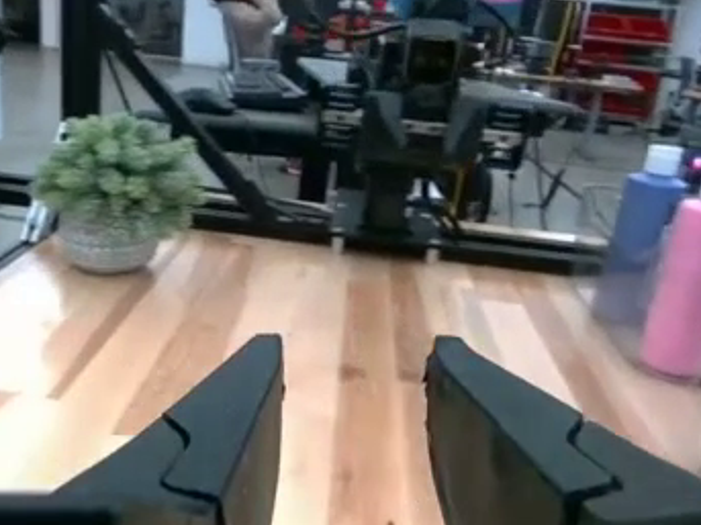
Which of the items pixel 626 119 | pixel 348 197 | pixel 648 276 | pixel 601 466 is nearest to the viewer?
pixel 601 466

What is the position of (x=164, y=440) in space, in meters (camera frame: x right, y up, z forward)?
(-0.019, -0.018, 0.068)

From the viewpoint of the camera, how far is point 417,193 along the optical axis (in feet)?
2.59

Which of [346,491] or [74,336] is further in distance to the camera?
[74,336]

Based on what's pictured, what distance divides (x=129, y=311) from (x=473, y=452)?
1.646 feet

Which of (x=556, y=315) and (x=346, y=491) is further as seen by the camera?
(x=556, y=315)

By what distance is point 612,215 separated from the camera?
0.71 metres

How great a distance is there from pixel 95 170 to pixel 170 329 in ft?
0.51

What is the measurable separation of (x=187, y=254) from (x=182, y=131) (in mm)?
144

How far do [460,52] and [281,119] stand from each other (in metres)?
0.65

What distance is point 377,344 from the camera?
0.55m

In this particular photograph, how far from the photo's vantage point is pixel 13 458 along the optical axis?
1.164 ft

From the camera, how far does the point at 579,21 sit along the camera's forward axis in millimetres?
4442

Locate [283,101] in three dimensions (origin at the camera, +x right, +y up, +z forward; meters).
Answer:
(-0.129, 0.305, 1.239)

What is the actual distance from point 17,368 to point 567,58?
4634mm

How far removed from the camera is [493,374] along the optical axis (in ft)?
0.29

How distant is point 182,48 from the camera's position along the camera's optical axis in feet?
14.21

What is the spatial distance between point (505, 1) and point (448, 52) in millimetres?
533

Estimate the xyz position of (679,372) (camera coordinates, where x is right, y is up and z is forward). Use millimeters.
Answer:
(264, -89, 562)

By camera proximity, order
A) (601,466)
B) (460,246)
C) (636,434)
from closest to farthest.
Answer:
(601,466) → (636,434) → (460,246)

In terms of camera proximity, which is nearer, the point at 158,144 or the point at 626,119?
the point at 158,144

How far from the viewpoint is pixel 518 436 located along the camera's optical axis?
0.07 meters

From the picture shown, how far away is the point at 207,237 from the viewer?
0.74 meters
